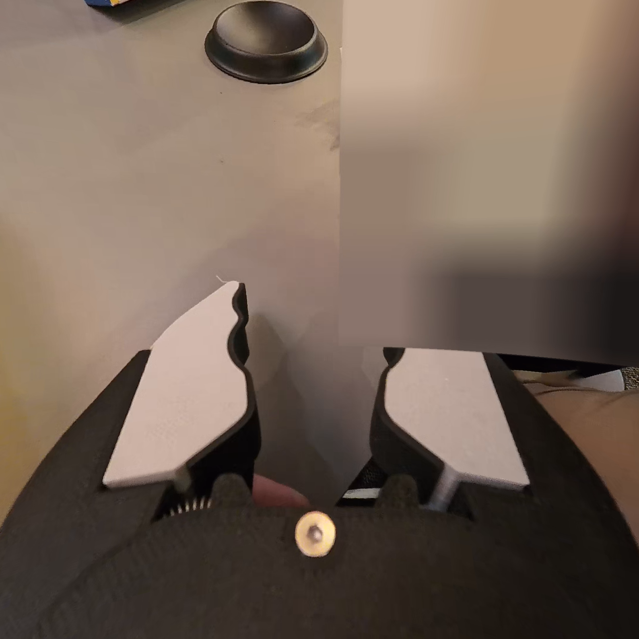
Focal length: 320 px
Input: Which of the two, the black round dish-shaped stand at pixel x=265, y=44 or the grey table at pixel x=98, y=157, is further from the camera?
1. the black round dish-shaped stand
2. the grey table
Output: 1
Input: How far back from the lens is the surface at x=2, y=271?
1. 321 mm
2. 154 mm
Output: 2
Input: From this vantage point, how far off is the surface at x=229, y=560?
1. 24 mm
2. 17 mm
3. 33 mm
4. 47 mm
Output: 4
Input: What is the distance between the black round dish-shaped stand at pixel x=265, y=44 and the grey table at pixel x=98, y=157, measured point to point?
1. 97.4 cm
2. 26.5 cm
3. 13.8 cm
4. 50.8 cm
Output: 3
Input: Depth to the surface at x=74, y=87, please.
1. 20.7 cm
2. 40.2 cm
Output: 1
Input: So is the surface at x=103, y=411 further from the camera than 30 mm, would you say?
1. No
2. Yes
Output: 2
